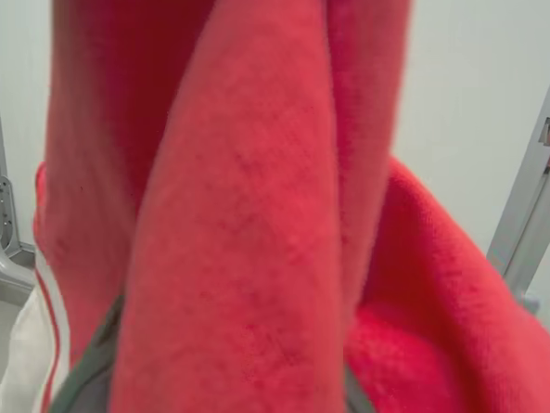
[request] So how far is the spot at pixel (x=521, y=96) from the spot at pixel (x=454, y=26) (cm)? A rough figure will do.
[reply] ~13 centimetres
[request] What is the distance between the camera and the spot at pixel (x=521, y=96) (cm)? A rough figure will do.
[reply] ~69 centimetres
[request] What is the distance between the camera and the spot at pixel (x=432, y=15) (cm)? A rough figure will do.
[reply] ~68 centimetres
[request] For this photo, is the spot at pixel (x=454, y=26) or the spot at pixel (x=14, y=67) closer to the camera?
[reply] the spot at pixel (x=454, y=26)
[request] Based on this photo, what's the distance between the spot at pixel (x=437, y=154) and the spot at pixel (x=14, y=67) (cm)? A rough figure will do.
[reply] ~78 centimetres
